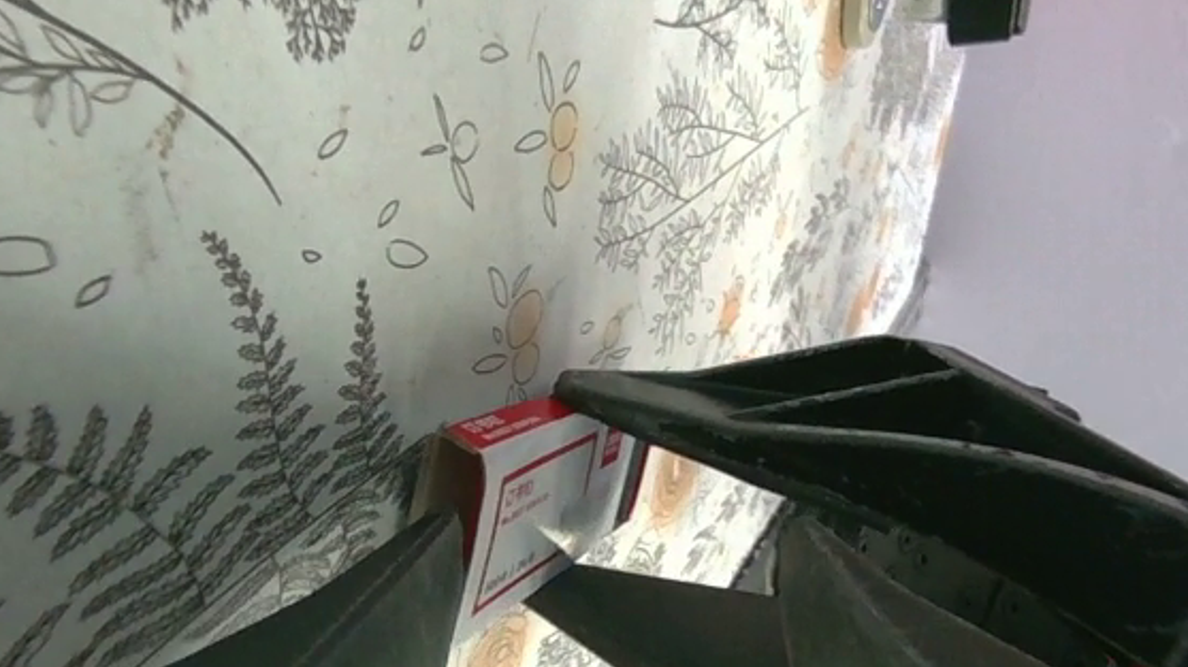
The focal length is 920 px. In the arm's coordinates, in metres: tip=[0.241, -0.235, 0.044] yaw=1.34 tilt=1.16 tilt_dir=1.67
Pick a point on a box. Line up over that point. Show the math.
Box: pixel (532, 465)
Where the gripper would land: (620, 525)
Offset right in the image ≈ 0.013 m (as if seen from straight overhead; perspective puts the point's pixel left of the landing spot)
Offset up in the image ≈ -0.004 m
Image right, in the arm's axes = (cos(yaw), sin(yaw)) = (cos(1.34), sin(1.34)) = (0.229, 0.973)
Image up, in the arm's axes = (-sin(yaw), cos(yaw)) = (-0.973, 0.229)
Move = offset right * image right + offset up * image up = 0.013 * (0.229, 0.973) + (-0.004) * (-0.973, 0.229) = (0.007, 0.012) m
Target = tip + move = (0.241, -0.235) + (0.007, 0.012) = (0.248, -0.223) m
Length of the move = sqrt(0.007^2 + 0.012^2) = 0.014 m
Already lined up (within 0.02 m)? 0.014 < 0.02, so yes
